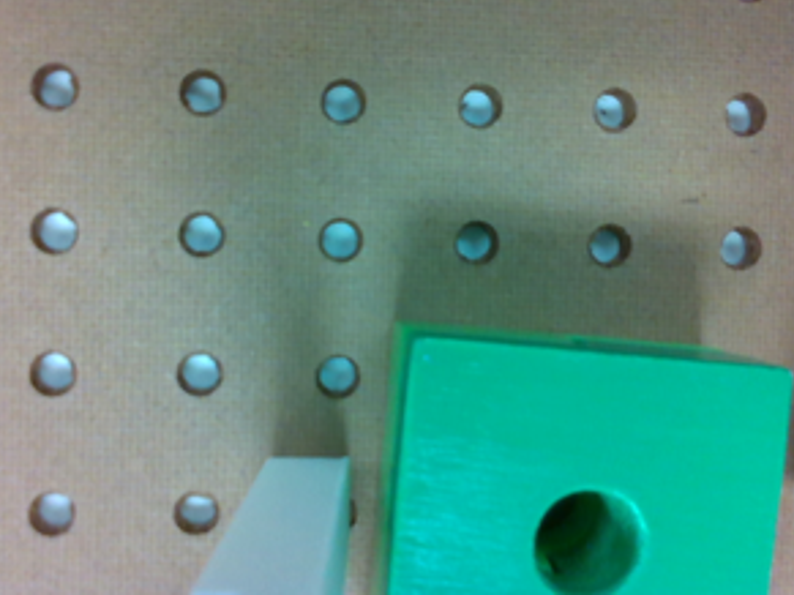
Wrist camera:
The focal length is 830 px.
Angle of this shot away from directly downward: 7 degrees
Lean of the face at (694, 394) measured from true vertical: 90 degrees
